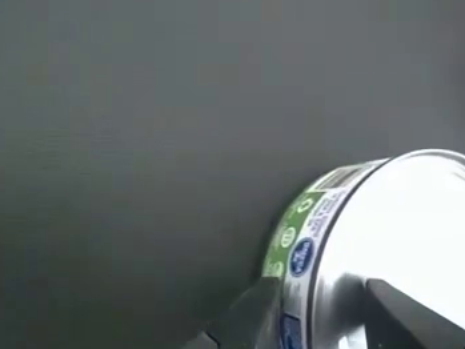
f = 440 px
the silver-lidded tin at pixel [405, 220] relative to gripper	right 0.021 metres; up 0.014 metres; forward 0.015 metres
